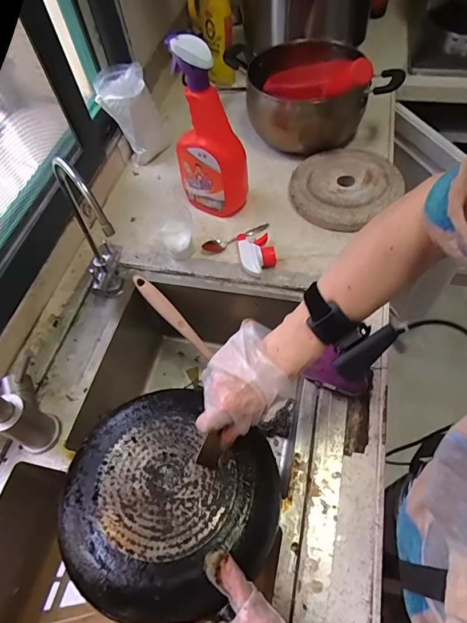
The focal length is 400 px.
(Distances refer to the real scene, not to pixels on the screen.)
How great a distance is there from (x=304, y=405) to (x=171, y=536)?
0.244 m

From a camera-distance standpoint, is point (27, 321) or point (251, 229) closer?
point (27, 321)

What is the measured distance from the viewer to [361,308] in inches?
14.87

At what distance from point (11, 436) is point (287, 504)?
35.4 centimetres

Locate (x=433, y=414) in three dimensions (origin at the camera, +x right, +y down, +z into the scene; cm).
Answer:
(71.4, 36.9, 142.2)

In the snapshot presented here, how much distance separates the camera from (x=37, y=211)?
2.151 feet

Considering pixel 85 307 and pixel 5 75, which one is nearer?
pixel 85 307

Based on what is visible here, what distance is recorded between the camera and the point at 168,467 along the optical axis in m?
0.456

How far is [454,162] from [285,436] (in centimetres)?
77.5

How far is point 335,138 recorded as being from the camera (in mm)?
839

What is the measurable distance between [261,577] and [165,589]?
170 mm

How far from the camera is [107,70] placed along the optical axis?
80.1 centimetres

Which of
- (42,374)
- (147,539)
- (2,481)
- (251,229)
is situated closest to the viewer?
(147,539)

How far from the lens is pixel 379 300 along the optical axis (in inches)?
14.61

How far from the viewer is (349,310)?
0.381 meters

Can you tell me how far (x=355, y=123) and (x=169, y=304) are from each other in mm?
553

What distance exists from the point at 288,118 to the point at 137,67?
31.8 centimetres

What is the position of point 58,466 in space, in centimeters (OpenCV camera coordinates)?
(-23.4, 20.6, 53.1)

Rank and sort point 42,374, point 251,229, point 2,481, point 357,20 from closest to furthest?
point 2,481, point 42,374, point 251,229, point 357,20

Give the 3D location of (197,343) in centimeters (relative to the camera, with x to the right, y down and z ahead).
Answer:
(-6.5, 5.8, 71.7)

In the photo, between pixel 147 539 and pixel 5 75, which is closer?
pixel 147 539

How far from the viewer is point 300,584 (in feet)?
1.432

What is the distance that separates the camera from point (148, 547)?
1.328 feet
